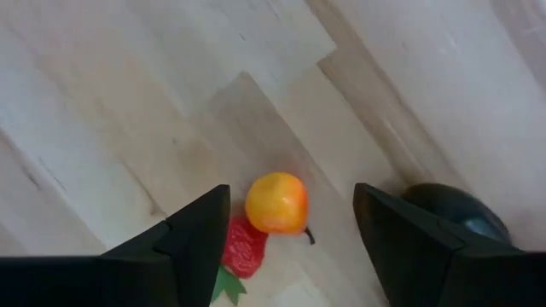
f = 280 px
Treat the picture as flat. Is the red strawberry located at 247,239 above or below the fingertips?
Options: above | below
below
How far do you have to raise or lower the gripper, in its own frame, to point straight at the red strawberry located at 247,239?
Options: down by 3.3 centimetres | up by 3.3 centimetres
down by 3.3 centimetres
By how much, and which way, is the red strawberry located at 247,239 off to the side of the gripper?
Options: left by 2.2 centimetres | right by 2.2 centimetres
left by 2.2 centimetres
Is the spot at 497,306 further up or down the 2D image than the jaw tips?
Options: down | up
down
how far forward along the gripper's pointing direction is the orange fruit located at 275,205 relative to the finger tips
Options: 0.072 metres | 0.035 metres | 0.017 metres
0.017 metres
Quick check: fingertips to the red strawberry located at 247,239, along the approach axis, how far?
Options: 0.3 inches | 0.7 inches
0.7 inches
